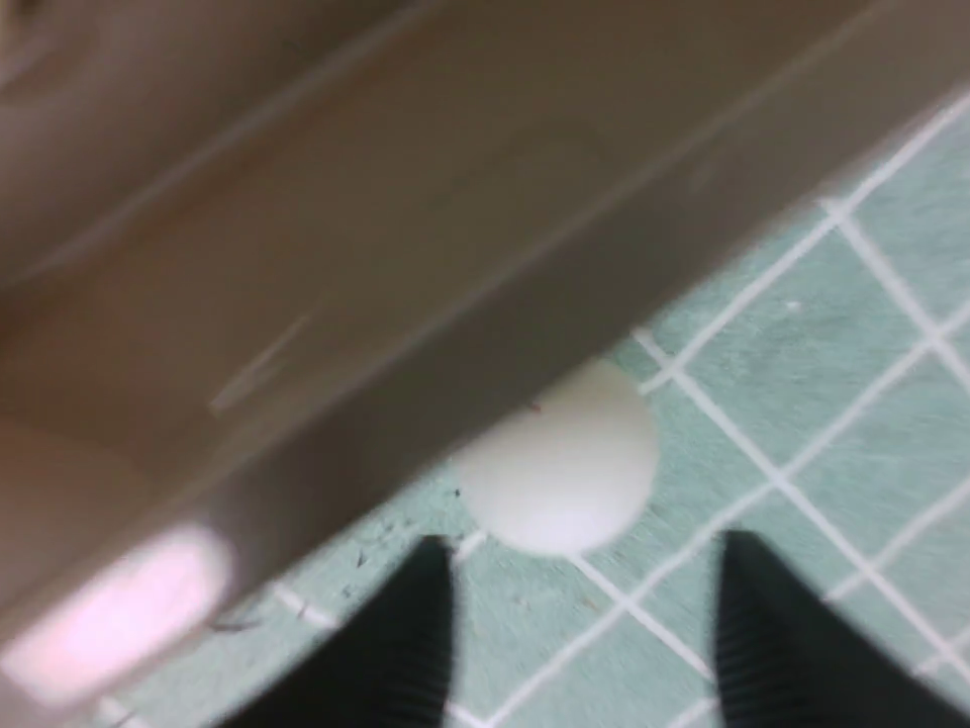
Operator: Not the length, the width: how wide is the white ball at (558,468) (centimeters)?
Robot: about 3.7 centimeters
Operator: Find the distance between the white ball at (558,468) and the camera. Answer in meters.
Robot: about 0.157 meters
